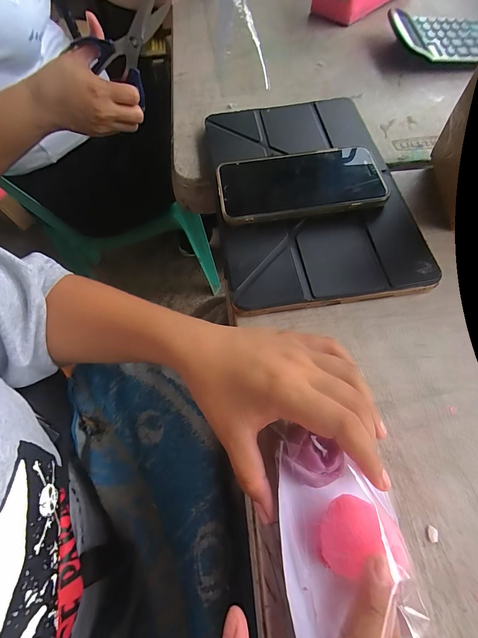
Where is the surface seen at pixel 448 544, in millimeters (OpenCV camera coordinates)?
(130, 139, 188)

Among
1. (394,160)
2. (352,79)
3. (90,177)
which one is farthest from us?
(90,177)

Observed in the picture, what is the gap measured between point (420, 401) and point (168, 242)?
1032mm

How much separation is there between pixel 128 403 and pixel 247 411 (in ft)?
0.581

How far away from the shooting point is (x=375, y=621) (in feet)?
0.437

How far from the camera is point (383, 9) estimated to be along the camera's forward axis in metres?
0.507

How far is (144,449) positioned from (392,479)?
9.07 inches

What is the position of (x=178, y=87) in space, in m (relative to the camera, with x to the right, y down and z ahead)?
(-0.087, -0.329, 0.433)

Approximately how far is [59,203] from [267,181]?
2.175 feet

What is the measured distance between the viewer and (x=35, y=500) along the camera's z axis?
0.674 ft

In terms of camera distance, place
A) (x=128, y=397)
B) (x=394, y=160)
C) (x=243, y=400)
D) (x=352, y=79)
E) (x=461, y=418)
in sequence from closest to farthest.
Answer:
(x=243, y=400) < (x=461, y=418) < (x=128, y=397) < (x=394, y=160) < (x=352, y=79)

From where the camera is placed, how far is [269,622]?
177mm

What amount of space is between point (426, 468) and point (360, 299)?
0.133 meters

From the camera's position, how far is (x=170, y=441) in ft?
1.001

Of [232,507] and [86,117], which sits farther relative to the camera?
[86,117]

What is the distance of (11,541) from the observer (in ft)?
0.607

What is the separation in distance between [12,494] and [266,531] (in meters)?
0.162

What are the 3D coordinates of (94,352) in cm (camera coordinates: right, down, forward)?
(-13.0, 3.0, 27.4)

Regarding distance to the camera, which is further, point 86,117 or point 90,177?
point 90,177

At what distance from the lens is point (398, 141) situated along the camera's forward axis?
0.365 m

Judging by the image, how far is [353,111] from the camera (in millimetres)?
368

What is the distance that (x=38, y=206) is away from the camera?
1.987ft
